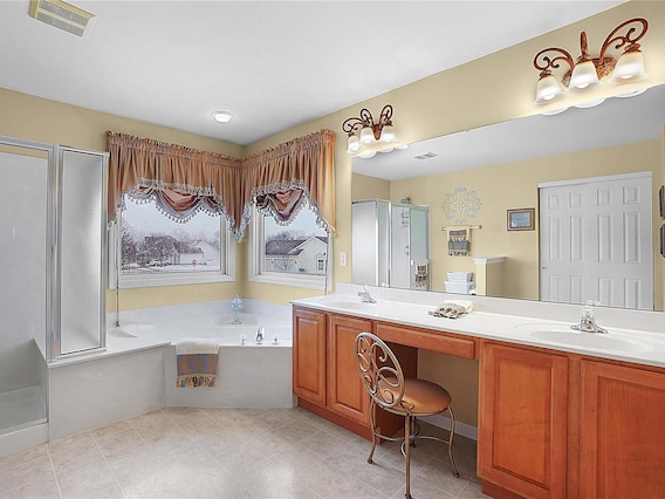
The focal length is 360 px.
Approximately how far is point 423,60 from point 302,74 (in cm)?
83

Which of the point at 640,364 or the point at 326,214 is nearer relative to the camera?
the point at 640,364

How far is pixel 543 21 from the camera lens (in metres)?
2.03

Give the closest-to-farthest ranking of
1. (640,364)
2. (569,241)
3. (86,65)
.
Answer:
(640,364) → (569,241) → (86,65)

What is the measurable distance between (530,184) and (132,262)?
3.49m

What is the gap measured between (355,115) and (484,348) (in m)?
2.14

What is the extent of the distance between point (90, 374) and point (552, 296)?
10.00ft

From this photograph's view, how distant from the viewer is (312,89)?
2.82m

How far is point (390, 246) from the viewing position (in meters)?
2.87

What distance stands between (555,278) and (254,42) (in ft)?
7.35

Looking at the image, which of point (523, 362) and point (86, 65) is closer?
point (523, 362)

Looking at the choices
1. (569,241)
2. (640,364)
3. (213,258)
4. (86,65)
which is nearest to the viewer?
(640,364)

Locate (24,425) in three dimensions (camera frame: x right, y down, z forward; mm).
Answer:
(-1973, 1126, 2270)

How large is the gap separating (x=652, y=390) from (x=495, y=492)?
0.93 meters

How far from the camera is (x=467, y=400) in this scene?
8.15 feet

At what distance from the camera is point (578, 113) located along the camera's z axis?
2.04 metres

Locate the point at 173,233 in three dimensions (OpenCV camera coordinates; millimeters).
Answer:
(-1724, -171, 3901)

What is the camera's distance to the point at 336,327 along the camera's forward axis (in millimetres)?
2519

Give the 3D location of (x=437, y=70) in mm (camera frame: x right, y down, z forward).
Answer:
(726, -1242, 2558)

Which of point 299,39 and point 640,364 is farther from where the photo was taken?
point 299,39

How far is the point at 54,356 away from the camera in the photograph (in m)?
2.43

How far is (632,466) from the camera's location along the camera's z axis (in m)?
1.44

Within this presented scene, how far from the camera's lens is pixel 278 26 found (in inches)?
80.3
